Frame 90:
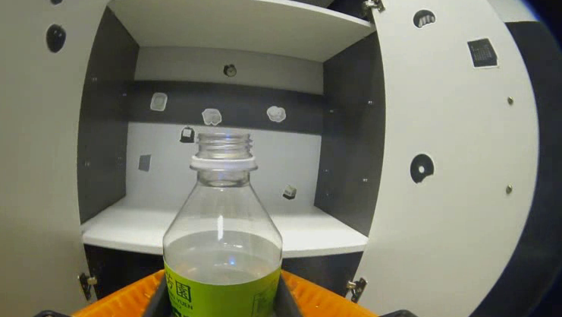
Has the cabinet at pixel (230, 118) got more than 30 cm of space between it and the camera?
yes
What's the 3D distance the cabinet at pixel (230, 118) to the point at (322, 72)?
roughly 30.3 cm
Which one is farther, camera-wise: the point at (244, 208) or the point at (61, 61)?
the point at (61, 61)
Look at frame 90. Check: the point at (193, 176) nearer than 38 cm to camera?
no
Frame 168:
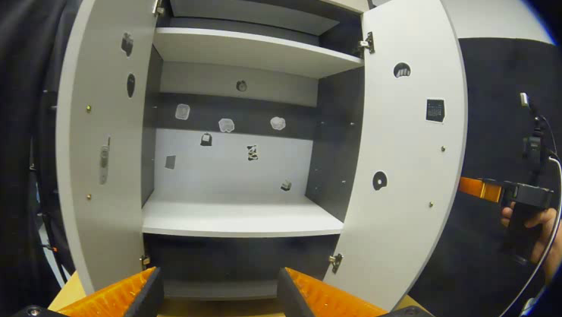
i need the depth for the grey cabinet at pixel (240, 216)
roughly 55.9 cm
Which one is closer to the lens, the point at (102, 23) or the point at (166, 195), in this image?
the point at (102, 23)
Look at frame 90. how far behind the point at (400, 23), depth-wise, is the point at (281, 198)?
roughly 33.3 cm
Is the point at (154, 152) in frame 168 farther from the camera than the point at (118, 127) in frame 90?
yes
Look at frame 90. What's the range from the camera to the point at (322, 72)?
roughly 64.6 cm
